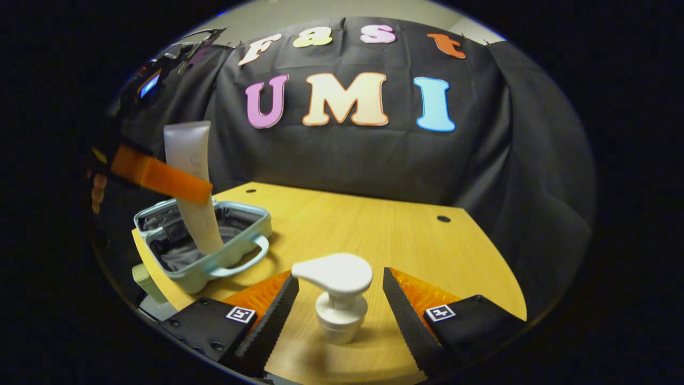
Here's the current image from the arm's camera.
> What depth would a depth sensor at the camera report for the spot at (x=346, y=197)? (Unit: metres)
0.745
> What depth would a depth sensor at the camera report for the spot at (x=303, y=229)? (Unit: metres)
0.479
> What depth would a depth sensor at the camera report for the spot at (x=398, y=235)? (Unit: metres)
0.467
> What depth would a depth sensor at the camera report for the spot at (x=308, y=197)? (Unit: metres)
0.726
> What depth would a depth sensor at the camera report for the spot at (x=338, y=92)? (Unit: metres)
0.626
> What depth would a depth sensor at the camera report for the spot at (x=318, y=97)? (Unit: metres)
0.644
